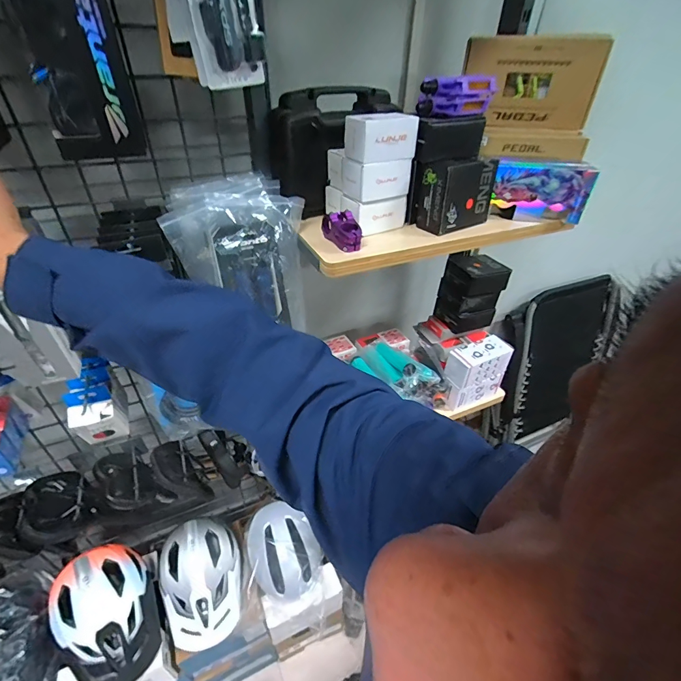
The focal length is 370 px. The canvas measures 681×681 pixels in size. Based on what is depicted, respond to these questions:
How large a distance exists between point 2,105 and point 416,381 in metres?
0.860

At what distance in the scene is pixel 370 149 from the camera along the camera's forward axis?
1.861ft

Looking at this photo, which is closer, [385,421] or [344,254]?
[385,421]

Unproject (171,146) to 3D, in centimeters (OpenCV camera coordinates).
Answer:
(-30.6, -35.1, 67.6)

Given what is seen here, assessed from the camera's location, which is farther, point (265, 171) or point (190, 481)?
point (190, 481)

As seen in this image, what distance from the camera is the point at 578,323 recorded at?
1.443 metres

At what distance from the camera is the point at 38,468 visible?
0.863 m

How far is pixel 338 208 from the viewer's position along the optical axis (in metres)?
0.673

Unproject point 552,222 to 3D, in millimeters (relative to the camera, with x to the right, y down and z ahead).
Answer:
(397, -222, 700)

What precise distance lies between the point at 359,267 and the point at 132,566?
982mm

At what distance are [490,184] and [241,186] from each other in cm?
43.5

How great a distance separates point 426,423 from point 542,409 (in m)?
1.477

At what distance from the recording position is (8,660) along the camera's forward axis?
85.0 cm

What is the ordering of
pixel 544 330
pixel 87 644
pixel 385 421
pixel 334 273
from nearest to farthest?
1. pixel 385 421
2. pixel 334 273
3. pixel 87 644
4. pixel 544 330

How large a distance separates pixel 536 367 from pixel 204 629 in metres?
1.404

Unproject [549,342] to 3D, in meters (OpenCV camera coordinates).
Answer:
(0.814, 0.006, 1.455)

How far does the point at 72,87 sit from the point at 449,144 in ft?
1.735

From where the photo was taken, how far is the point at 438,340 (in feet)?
3.474

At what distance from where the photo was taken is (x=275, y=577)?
3.535ft

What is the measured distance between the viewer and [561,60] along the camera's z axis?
621 mm

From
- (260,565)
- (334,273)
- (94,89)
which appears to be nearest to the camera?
(94,89)

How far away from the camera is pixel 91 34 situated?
1.316ft
